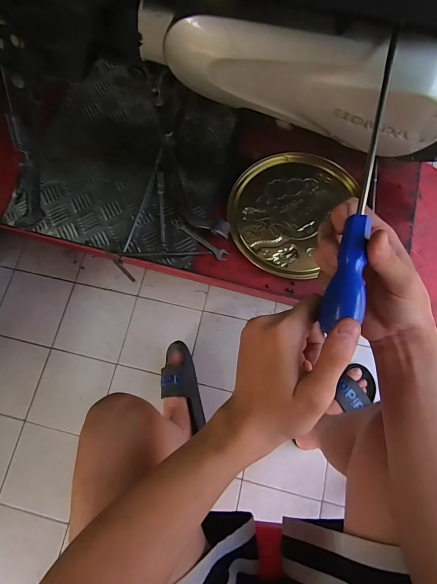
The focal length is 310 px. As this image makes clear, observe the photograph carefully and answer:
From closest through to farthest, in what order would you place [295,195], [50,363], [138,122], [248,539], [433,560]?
1. [433,560]
2. [248,539]
3. [295,195]
4. [138,122]
5. [50,363]

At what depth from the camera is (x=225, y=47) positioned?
328 millimetres

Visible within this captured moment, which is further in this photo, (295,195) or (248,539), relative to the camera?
(295,195)

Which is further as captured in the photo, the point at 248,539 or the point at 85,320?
the point at 85,320

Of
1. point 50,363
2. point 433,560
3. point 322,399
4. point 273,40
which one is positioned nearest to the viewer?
point 322,399

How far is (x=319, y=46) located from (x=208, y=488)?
0.410m

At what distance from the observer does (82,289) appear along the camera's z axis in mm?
934

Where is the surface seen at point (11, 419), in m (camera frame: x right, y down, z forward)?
(-0.561, 0.347, 0.848)

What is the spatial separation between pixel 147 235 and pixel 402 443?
50.8cm

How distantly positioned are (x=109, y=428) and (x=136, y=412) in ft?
0.101

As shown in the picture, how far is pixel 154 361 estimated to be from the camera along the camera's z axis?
2.860 ft

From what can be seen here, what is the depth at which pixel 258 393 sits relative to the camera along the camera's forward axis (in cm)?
23.8

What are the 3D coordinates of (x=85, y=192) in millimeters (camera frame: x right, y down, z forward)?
(-273, -205, 641)

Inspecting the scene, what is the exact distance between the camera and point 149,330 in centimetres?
89.3

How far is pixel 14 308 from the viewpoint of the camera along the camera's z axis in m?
0.943

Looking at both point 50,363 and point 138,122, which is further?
point 50,363

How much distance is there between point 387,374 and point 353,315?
108mm

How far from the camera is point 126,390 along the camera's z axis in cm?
85.0

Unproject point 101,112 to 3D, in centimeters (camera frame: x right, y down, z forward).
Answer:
(-26.5, -40.6, 70.6)

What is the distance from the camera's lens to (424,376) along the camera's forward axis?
27.0cm

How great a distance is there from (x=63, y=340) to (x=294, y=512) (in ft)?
2.485

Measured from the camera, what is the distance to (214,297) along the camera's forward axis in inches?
35.88

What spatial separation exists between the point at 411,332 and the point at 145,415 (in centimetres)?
27.6
